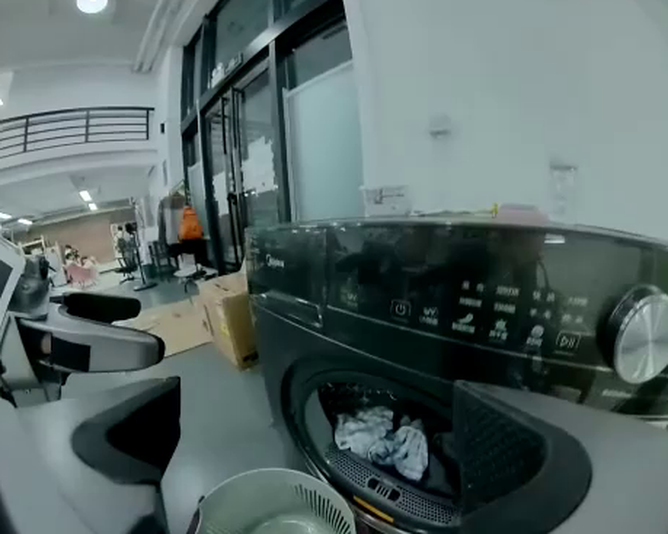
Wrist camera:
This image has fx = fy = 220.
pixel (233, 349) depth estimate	110.7 cm
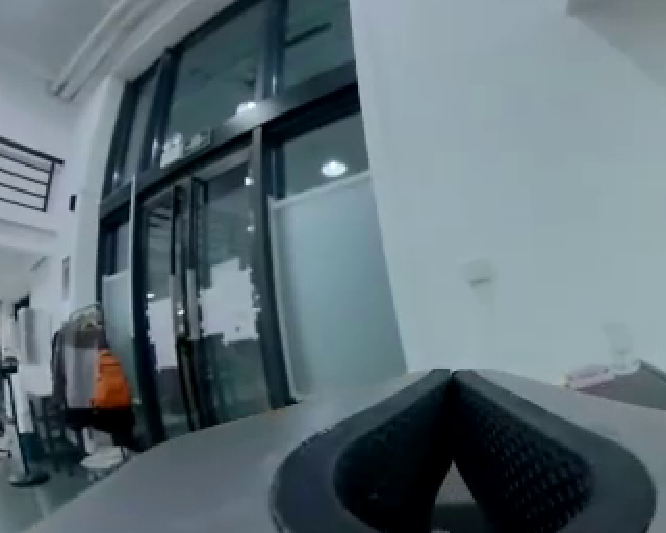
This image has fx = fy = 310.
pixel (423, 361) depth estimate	122.0 cm
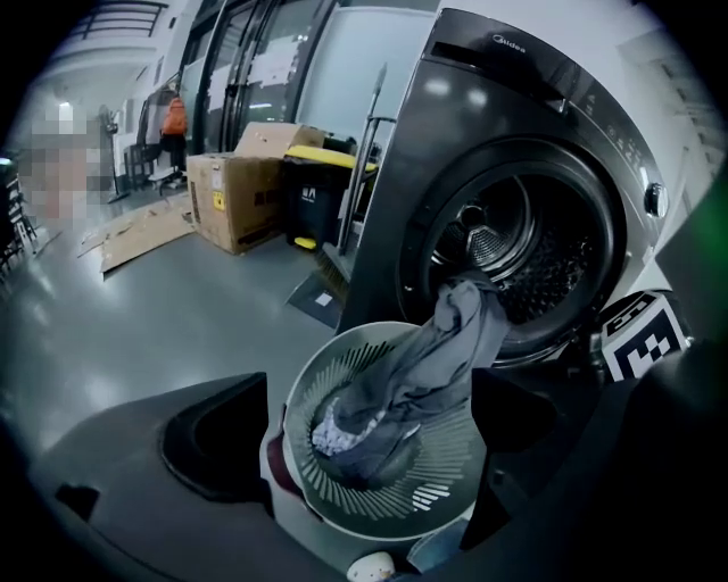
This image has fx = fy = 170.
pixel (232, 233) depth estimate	69.8 cm
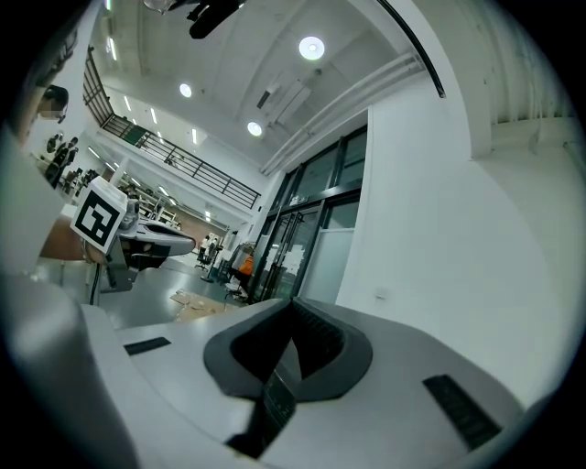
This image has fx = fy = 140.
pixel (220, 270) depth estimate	410.2 cm
